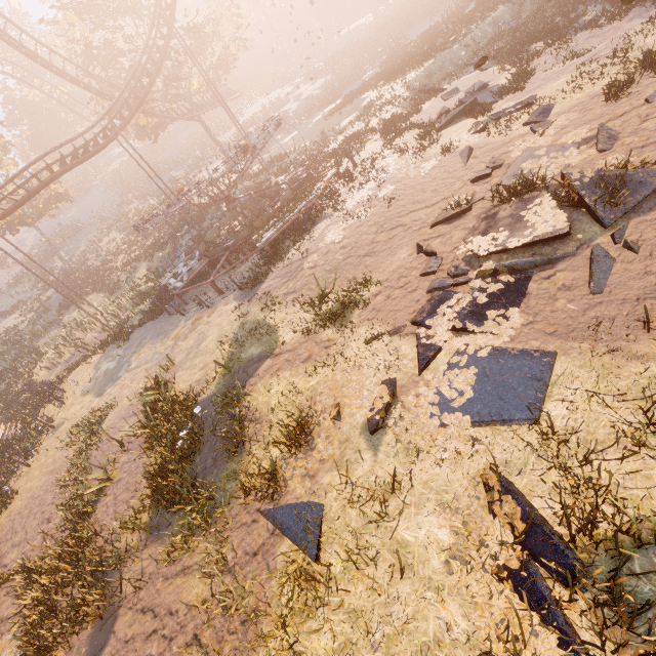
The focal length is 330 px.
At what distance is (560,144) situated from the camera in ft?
30.4

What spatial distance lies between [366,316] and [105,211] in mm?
56682

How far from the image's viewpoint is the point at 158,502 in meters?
7.57

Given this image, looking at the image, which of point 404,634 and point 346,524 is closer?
point 404,634

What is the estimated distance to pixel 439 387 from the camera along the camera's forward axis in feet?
19.6

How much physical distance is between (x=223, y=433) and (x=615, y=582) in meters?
7.26

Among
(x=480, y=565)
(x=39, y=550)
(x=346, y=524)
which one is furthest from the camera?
(x=39, y=550)

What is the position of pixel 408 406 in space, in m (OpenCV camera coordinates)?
(1.47, 1.43, 5.98)

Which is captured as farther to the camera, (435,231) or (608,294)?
(435,231)

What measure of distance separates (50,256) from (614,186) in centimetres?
6030

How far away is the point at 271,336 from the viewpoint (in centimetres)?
1010

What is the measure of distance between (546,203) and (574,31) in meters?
14.2

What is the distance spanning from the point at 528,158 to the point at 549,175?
1.27 m

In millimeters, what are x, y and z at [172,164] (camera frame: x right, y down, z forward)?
(-25935, -27305, 54781)

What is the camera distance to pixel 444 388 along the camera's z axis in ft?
19.3

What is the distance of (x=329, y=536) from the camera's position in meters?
4.94

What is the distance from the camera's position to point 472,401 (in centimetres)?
547

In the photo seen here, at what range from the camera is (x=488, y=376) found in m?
5.61

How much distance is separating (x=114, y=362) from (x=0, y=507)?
23.4ft

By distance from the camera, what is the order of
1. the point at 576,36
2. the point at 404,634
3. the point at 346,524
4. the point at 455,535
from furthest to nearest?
the point at 576,36 > the point at 346,524 > the point at 455,535 > the point at 404,634

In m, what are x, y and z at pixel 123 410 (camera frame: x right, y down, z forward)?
(-7.66, 3.09, 12.29)

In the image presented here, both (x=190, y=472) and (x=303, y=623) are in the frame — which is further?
(x=190, y=472)

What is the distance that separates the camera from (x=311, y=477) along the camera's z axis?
588 centimetres
